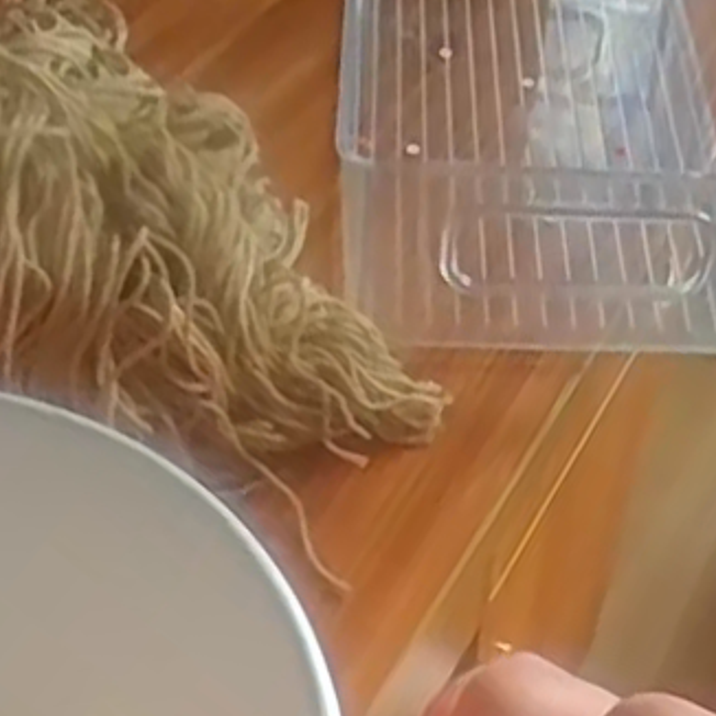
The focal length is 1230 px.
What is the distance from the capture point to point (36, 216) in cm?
34.5

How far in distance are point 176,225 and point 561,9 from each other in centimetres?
29.1

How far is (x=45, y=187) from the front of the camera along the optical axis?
34.8 cm

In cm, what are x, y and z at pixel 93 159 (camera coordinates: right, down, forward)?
(-7.2, -5.3, 36.2)

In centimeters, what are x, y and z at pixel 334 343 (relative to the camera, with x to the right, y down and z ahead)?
(-0.6, -0.3, 38.8)

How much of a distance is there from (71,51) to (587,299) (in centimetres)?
20.6

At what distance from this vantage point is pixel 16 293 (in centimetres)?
33.7

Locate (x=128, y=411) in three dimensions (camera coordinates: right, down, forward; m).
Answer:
(-0.063, 0.016, 0.352)

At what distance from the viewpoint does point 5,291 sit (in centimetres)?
33.5

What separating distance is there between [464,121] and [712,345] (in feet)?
0.473

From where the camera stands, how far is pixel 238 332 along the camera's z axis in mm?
372

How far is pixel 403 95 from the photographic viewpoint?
511 mm

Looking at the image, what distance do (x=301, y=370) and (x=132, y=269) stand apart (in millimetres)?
58

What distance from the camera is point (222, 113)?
0.478 metres

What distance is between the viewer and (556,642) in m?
0.857

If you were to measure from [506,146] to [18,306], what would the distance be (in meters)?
0.229

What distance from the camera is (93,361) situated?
1.137 feet

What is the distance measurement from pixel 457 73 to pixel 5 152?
23.6 cm
